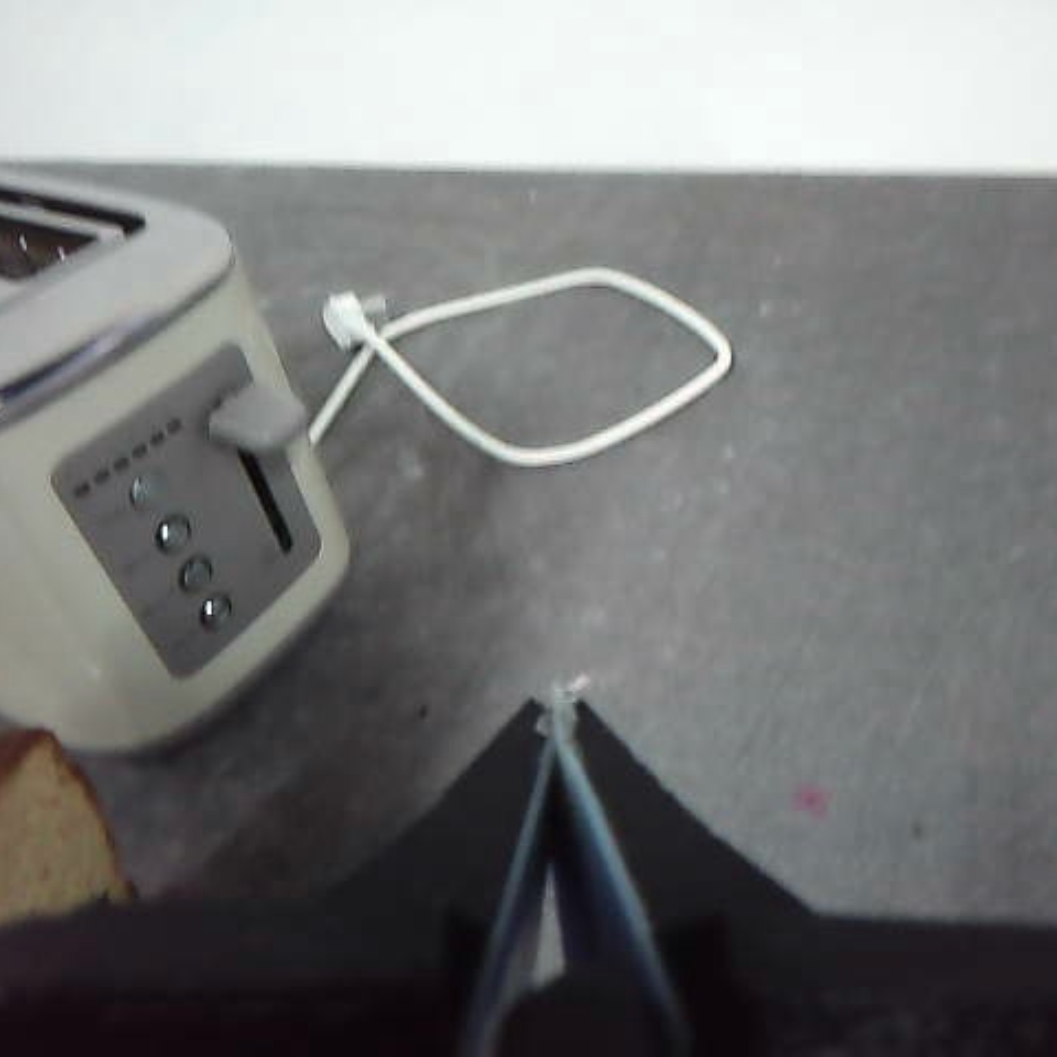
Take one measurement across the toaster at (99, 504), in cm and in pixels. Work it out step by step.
Real size ~ 21.4 cm
Opposite edges: (99, 190), (99, 747)
Size in pixels = 747 - 190 = 557 px
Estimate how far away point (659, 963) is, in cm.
7.3
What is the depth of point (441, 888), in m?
0.082
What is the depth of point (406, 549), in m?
0.485
